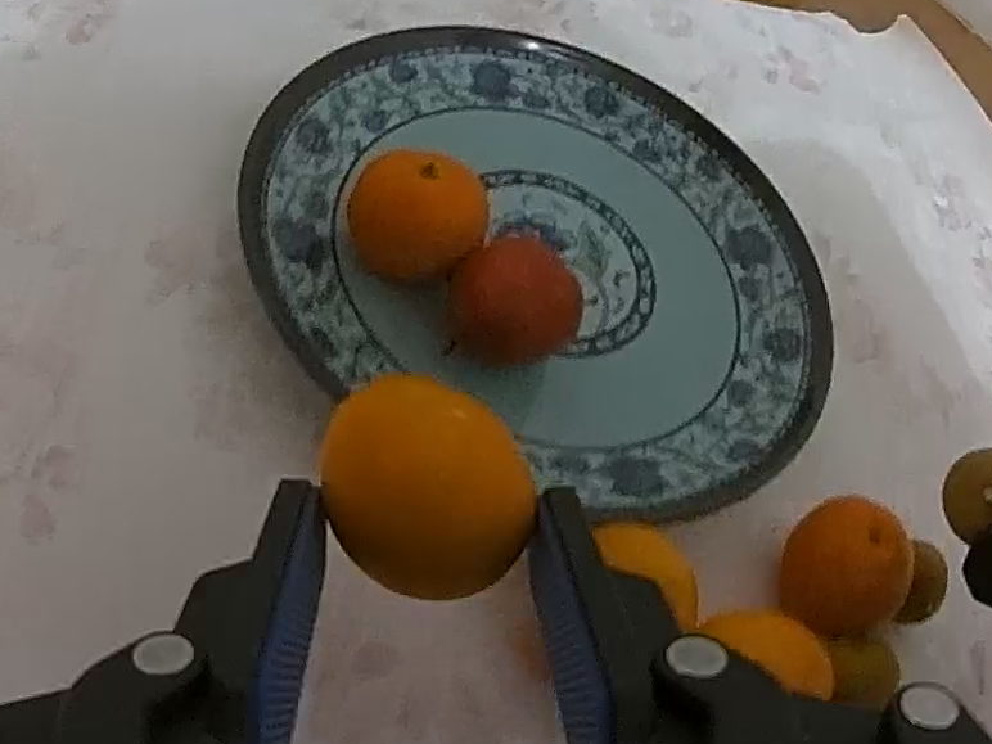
What would you say the width of the orange at (427, 483) is? I need it in mm.
34
I want to know how far the brown kiwi-like fruit at (991, 490) is from the camera. I need it in mm.
135
Distance of the blue patterned plate at (691, 379) relative to the red fruit at (513, 303)? I need it in mm.
65
teleop here, will the red fruit at (513, 303) fit between the pads at 20 mm open?
no
How far does the camera sit from the red fruit at (513, 303)? I need it in mm.
177
Given the blue patterned plate and the orange at (427, 483), return the one farther from the camera.
blue patterned plate
